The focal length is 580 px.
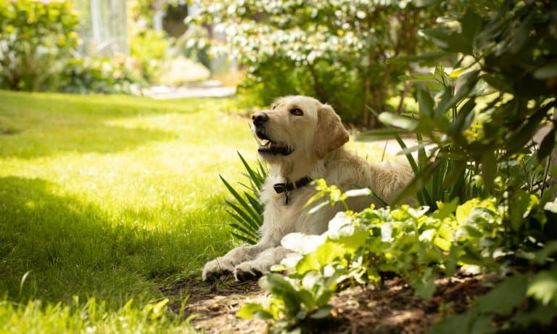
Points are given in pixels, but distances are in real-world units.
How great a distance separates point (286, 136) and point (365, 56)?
7175 mm

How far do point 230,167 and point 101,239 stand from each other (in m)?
2.74

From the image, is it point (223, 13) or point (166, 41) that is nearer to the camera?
point (223, 13)

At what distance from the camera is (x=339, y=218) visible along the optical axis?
8.38 ft

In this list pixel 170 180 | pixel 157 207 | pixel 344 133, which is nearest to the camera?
pixel 344 133

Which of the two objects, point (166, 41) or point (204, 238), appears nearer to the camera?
point (204, 238)

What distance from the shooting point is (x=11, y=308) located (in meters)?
2.36

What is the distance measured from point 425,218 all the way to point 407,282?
11.9 inches

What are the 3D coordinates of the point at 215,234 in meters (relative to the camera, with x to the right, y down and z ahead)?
(-0.48, 0.51, 4.30)

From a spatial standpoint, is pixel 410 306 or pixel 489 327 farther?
pixel 410 306

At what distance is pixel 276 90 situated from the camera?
37.4ft

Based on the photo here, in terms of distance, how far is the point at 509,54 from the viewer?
70.9 inches

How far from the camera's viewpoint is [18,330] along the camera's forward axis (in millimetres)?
2176

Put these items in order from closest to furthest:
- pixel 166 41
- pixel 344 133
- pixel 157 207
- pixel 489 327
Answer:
pixel 489 327 < pixel 344 133 < pixel 157 207 < pixel 166 41

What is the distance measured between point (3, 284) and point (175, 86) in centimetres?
2311

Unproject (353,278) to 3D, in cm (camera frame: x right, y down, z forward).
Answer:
(33, 49, 254)

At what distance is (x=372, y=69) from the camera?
1030 cm

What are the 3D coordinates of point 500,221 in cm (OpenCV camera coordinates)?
(93, 23, 242)

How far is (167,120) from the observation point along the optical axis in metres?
11.7

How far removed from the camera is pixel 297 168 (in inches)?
143

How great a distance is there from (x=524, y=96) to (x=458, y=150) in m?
0.70

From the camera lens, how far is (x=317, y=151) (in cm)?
358

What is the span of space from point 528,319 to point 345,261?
2.90ft
